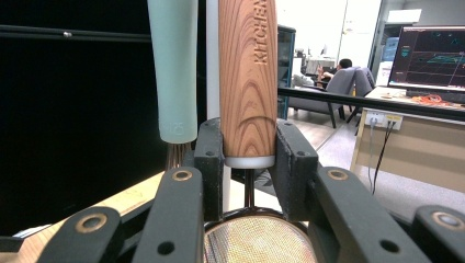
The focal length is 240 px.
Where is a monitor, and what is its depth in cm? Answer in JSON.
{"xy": [430, 58], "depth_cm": 132.1}
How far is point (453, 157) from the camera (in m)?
1.173
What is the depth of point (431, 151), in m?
1.214
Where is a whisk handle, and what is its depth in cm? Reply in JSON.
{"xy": [172, 66], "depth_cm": 11.6}
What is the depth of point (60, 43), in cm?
94.4
